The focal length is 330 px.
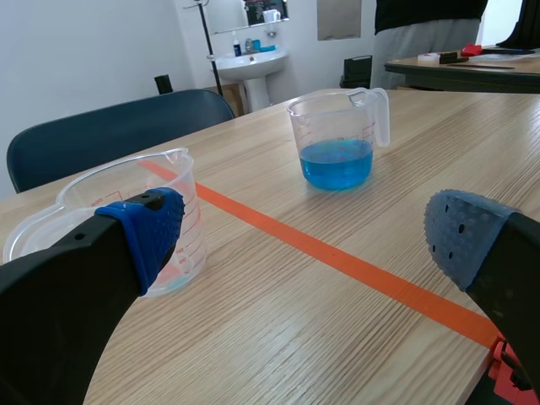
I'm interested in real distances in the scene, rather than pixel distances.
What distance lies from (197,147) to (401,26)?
106.7 cm

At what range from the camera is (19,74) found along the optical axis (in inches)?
59.15

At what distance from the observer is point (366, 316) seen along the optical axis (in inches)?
7.90

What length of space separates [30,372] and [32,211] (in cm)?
46.2

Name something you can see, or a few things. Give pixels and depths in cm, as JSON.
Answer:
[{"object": "empty cup", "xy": [192, 226], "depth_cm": 23.9}, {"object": "blue cup", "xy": [337, 139], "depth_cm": 31.3}]

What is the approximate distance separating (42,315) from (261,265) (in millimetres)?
201

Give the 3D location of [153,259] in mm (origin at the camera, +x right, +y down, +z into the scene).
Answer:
(-36, 15, 100)

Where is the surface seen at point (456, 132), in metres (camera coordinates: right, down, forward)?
(0.252, -0.104, 0.451)

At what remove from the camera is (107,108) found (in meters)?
0.664

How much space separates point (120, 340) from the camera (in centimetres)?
21.3

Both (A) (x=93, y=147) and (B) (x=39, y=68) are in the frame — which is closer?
(A) (x=93, y=147)

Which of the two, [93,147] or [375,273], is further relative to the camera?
[93,147]

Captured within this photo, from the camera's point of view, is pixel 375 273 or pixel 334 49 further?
pixel 334 49

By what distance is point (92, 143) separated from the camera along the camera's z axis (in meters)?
0.636

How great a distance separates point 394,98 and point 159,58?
1980 mm

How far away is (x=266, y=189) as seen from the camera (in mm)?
383

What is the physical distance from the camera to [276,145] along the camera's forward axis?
0.522 metres

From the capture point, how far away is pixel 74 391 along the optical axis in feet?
0.243
